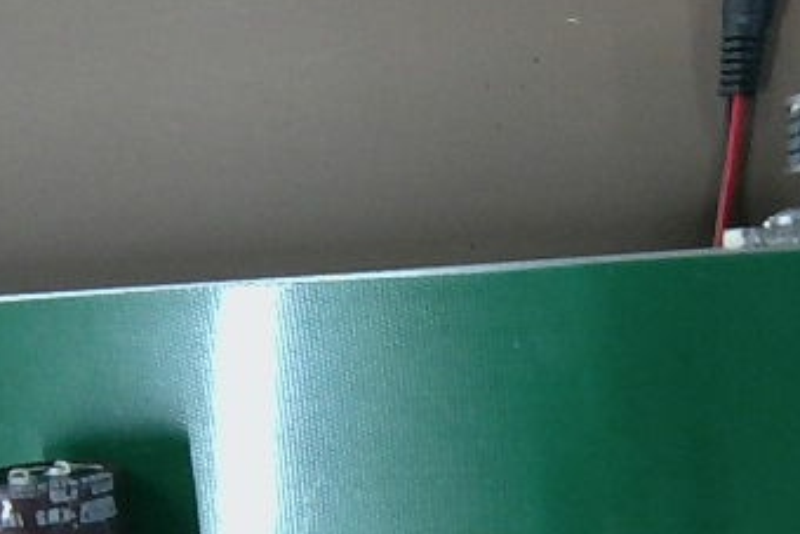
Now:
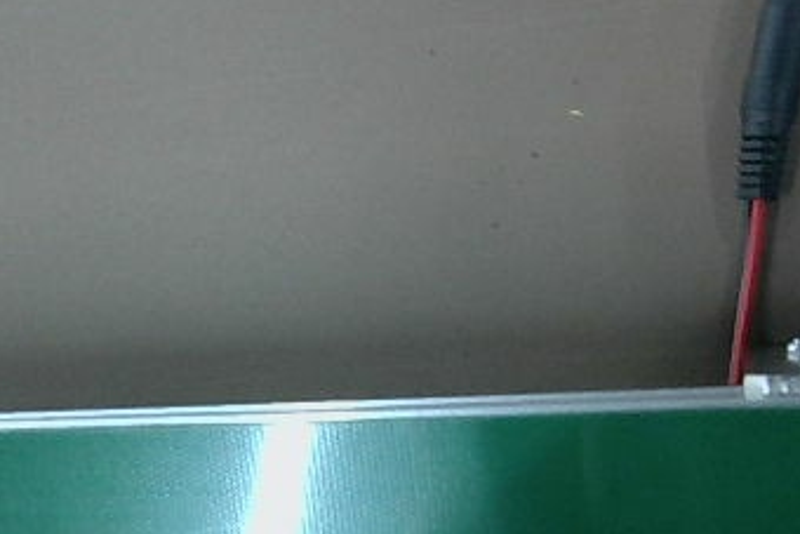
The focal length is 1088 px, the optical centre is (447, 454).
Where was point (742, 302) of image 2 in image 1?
[723, 188]
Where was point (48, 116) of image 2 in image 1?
[84, 31]
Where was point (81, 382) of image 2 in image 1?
[117, 279]
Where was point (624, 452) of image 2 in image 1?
[620, 300]
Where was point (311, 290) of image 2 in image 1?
[331, 189]
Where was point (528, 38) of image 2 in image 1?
out of view
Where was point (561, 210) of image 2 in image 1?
[559, 110]
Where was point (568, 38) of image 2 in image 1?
out of view
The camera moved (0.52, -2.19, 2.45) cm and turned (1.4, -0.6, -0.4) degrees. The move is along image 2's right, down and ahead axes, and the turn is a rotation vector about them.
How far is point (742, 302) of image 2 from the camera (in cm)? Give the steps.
In image 1: (723, 188)
Lens distortion: small
Without the rotation = (723, 188) rotated by (-1.4, 0.6, 0.4) degrees = (735, 217)
Disparity in y = 217 − 302 = -85 px
Pixels from centre = 217 − 454 = -237 px
Depth = (focal length × move down − pixels from centre × move ahead) ÷ disparity = (1088 × (-2.19) − (-237) × 2.45) ÷ (-85) = (-2382.72 − (-580.65)) ÷ (-85) = -1802.07 ÷ (-85) = 21.2 cm
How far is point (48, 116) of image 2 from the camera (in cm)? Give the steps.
In image 1: (84, 31)
Lens distortion: small
Without the rotation = (84, 31) rotated by (-1.4, 0.6, 0.4) degrees = (103, 60)
Disparity in y = 60 − 116 = -56 px
Pixels from centre = 60 − 454 = -394 px
Depth = (focal length × move down − pixels from centre × move ahead) ÷ disparity = (1088 × (-2.19) − (-394) × 2.45) ÷ (-56) = (-2382.72 − (-965.3)) ÷ (-56) = -1417.42 ÷ (-56) = 25.3 cm
